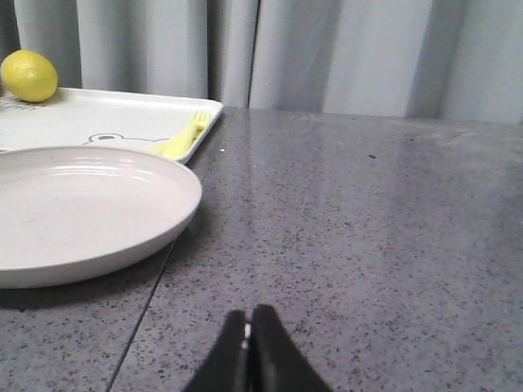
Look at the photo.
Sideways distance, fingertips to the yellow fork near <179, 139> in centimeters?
About 7.8 centimetres left, I think.

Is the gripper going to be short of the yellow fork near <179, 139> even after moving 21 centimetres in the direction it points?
Yes

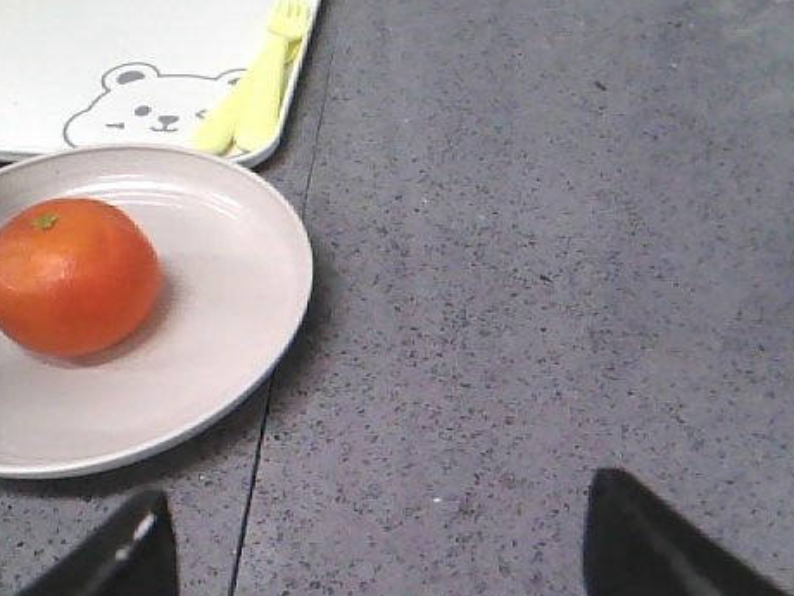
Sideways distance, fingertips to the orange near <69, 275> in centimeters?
About 12.9 centimetres left, I think.

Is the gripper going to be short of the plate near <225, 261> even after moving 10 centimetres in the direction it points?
Yes

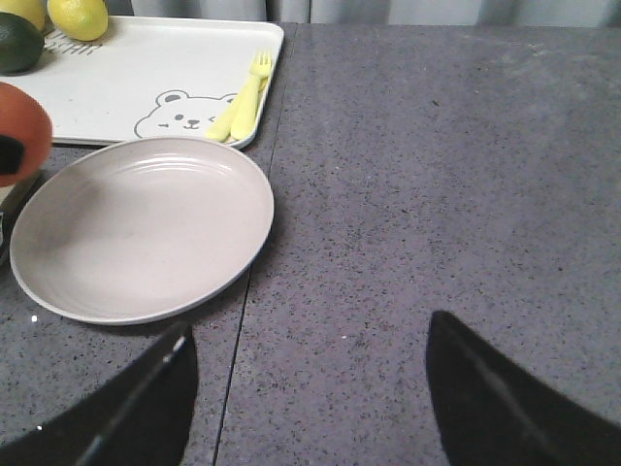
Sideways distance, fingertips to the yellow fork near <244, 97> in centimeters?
About 7.5 centimetres left, I think.

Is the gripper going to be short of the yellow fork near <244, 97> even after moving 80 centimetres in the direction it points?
No

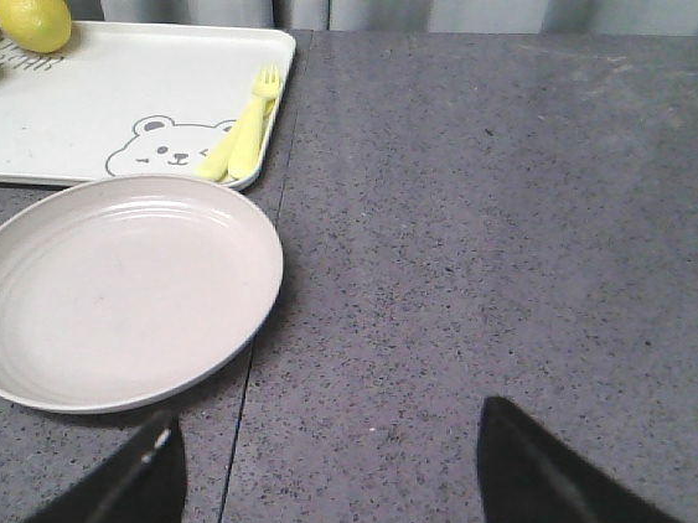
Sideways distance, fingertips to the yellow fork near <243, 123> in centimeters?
About 7.6 centimetres left, I think.

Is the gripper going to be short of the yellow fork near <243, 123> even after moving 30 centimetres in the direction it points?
Yes

